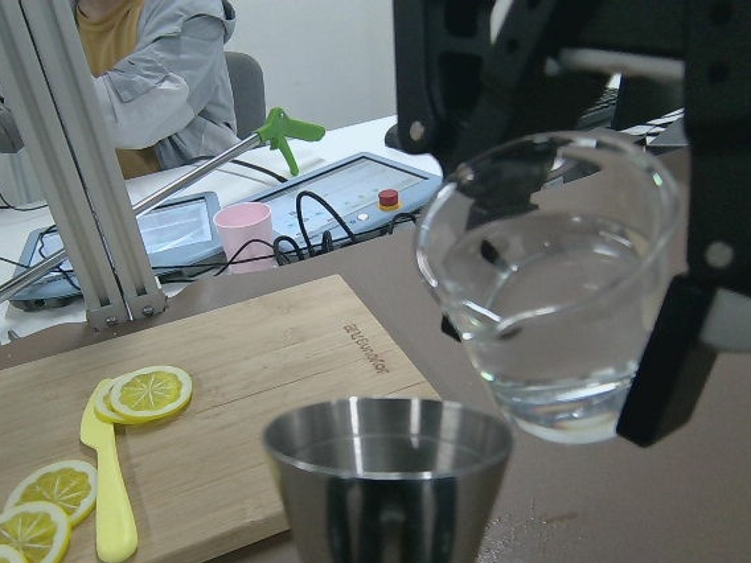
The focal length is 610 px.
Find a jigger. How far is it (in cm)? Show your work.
Location: (389, 481)
Opposite edges: (287, 516), (488, 516)
Size in the image = 488 − 287 = 201 px
Actual size ≈ 3.6 cm
Distance = focal length × actual size / size in the image = 610 × 3.6 / 201 = 10.9 cm
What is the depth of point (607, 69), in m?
0.137
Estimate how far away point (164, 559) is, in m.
0.338
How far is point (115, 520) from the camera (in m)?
0.350
